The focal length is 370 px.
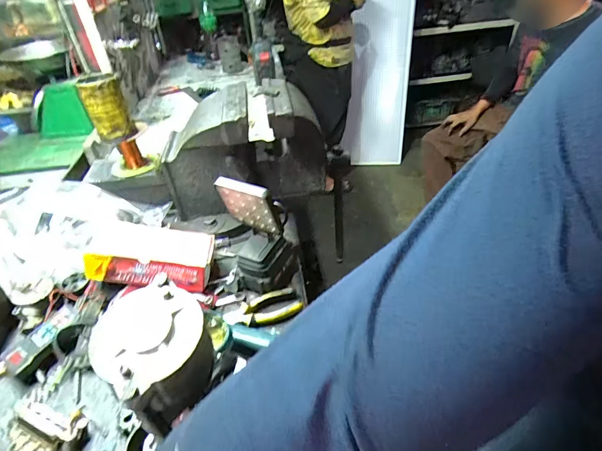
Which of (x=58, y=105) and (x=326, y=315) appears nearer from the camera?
(x=326, y=315)

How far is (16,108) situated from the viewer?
1521 mm

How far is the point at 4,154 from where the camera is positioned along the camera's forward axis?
136.7 cm

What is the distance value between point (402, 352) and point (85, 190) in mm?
784

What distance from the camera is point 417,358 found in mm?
150

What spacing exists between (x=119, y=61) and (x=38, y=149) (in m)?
0.545

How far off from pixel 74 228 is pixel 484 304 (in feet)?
2.754

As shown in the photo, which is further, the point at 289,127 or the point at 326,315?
the point at 289,127

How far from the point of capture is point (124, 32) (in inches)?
51.42

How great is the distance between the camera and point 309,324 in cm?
20.3

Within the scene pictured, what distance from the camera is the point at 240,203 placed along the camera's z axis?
24.19 inches

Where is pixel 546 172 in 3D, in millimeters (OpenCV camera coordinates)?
(92, -20, 141)

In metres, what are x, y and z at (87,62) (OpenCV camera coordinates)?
(-0.551, -0.422, 0.967)

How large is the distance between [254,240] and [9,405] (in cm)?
43.4

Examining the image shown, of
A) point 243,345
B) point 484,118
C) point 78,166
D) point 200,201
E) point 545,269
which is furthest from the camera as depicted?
point 484,118

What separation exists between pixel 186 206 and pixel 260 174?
17.8cm

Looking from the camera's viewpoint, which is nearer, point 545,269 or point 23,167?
point 545,269

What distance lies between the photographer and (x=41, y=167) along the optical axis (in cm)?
126.4

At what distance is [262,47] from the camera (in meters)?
1.338

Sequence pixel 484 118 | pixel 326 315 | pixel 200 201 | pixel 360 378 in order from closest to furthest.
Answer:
1. pixel 360 378
2. pixel 326 315
3. pixel 200 201
4. pixel 484 118

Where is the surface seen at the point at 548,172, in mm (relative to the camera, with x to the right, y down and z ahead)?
(93, -20, 141)

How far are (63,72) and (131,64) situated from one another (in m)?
0.292

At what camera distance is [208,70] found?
1.664m
